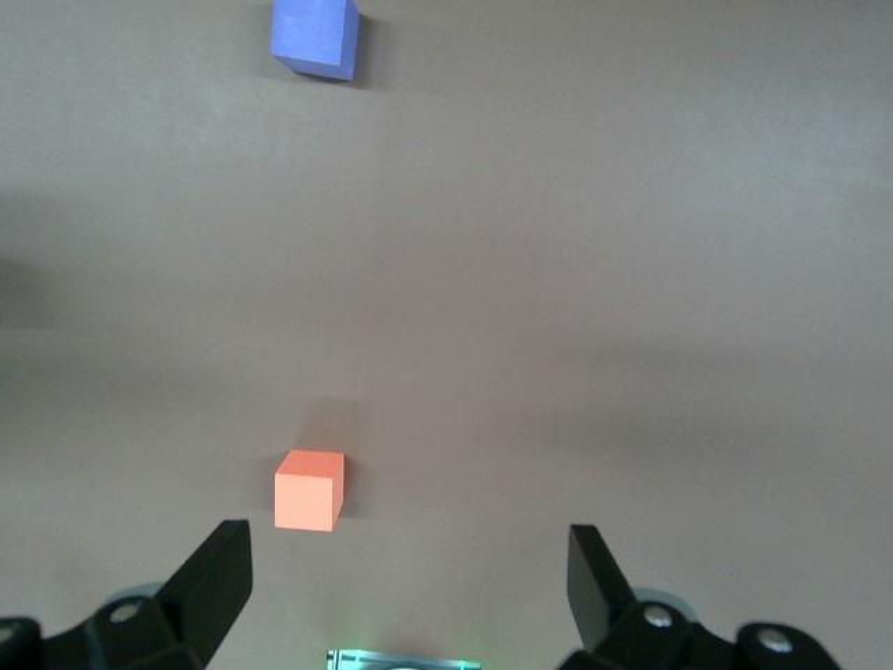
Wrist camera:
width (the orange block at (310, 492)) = 2.8 inches
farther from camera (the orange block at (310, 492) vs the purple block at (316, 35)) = the orange block
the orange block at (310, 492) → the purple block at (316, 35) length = 16.9 inches
